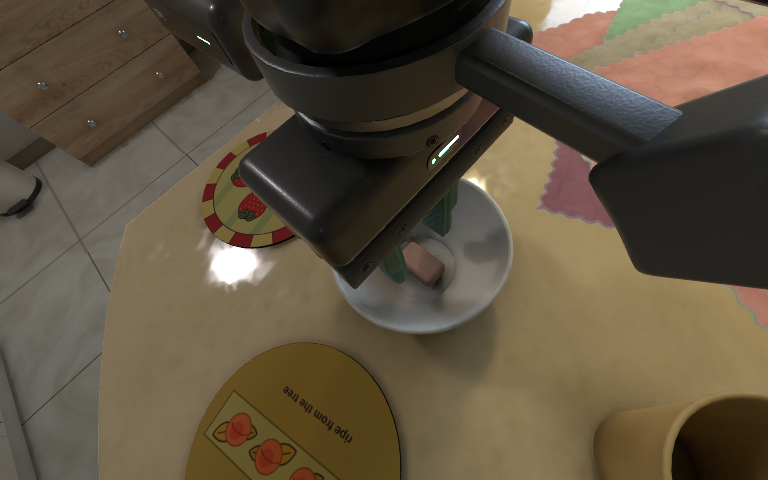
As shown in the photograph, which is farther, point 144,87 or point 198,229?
point 144,87

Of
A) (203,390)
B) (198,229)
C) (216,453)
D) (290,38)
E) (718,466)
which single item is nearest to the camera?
(290,38)

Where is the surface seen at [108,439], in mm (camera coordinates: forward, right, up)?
(243, -221, -160)

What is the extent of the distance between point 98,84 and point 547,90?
209.0 cm

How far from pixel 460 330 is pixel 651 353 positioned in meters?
0.127

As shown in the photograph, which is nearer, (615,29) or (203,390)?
(203,390)

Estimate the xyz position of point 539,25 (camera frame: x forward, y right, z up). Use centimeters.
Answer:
(37.5, 19.2, 26.5)

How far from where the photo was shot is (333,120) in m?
0.074

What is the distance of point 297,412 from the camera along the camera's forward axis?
22.4 centimetres

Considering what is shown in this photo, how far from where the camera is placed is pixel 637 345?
0.690 feet

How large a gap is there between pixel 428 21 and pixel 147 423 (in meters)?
0.331

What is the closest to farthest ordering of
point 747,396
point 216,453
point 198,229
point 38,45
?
point 747,396 < point 216,453 < point 198,229 < point 38,45

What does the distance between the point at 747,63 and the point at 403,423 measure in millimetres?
433

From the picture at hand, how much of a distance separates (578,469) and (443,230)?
16.9 cm

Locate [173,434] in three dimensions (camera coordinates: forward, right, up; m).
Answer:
(0.236, -0.164, -0.152)

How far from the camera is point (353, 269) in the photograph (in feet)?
0.362

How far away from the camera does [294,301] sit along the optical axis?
0.881 feet

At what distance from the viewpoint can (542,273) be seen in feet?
0.796

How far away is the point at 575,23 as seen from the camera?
0.359 meters

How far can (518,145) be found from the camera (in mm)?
301

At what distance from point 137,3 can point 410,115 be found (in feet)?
6.661

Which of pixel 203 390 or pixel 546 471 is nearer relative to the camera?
pixel 546 471

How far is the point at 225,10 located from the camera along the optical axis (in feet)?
1.037
